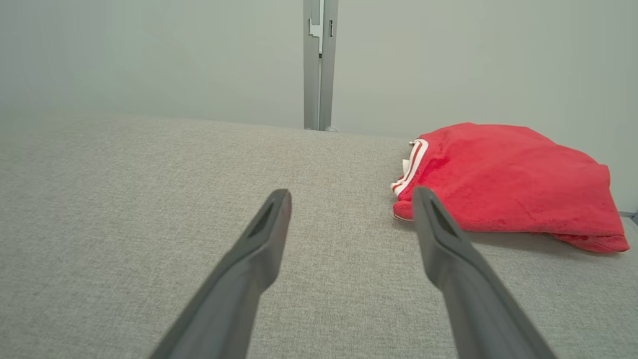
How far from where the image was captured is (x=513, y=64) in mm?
694

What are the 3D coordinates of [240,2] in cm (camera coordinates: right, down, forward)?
(-17.9, -40.4, 69.6)

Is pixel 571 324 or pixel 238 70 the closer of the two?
pixel 571 324

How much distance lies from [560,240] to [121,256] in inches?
15.86

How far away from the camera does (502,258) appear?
0.267 m

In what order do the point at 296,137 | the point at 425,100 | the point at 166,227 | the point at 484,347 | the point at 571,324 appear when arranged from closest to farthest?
the point at 484,347 < the point at 571,324 < the point at 166,227 < the point at 296,137 < the point at 425,100

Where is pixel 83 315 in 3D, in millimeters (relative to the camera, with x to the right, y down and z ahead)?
(-162, 94, 218)

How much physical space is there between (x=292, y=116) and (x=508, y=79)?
1.818 feet

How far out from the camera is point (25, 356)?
7.77 inches

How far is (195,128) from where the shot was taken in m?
0.484

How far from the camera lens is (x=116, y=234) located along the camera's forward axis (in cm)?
27.7

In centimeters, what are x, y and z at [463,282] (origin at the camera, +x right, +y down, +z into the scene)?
(3.5, 2.5, 7.2)

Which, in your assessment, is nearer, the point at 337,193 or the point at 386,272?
the point at 386,272

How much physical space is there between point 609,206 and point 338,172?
267 millimetres

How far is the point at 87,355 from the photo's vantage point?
19.8cm

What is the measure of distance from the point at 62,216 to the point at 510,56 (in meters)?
0.859

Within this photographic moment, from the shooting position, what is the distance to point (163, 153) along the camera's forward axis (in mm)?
399

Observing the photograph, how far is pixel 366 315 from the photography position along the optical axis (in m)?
0.220

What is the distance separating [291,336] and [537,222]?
8.90 inches

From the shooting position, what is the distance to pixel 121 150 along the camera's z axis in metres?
0.404

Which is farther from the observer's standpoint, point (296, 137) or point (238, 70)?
point (238, 70)

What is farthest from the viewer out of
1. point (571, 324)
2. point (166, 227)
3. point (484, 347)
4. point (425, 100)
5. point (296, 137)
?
point (425, 100)

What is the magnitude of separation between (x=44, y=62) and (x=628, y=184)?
166.5 cm
